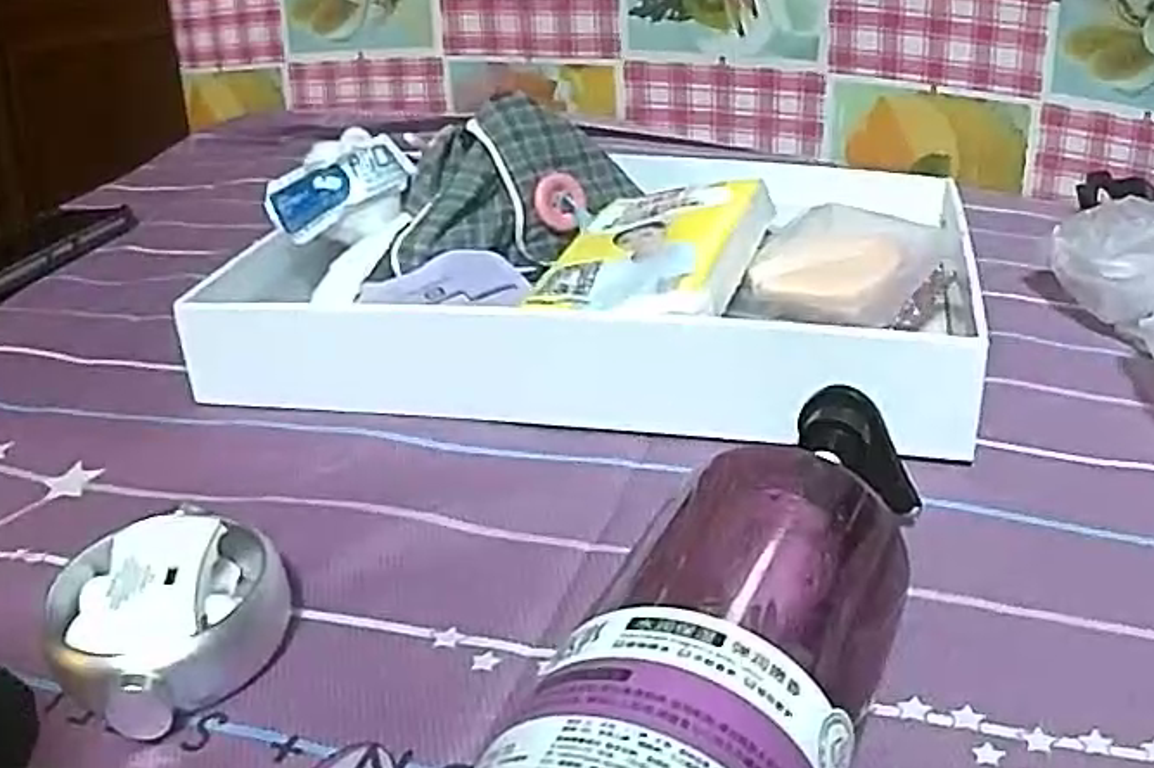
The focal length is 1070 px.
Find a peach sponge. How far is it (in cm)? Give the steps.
Pixel: (822, 265)
Edges: (757, 256), (942, 279)
Apparent size = √((942 - 757)² + (279 - 256)²) = 186 px
Actual size ≈ 6.3 cm
Depth = focal length · actual size / apparent size = 1070 · 6.3 / 186 = 36.2 cm
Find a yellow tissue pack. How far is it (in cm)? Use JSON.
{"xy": [668, 237], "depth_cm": 34.6}
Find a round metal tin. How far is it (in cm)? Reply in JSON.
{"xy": [163, 602], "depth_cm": 23.2}
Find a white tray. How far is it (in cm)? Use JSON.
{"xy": [570, 391], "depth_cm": 32.4}
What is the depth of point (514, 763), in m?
0.15
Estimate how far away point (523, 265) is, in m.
0.40
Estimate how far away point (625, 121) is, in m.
0.62
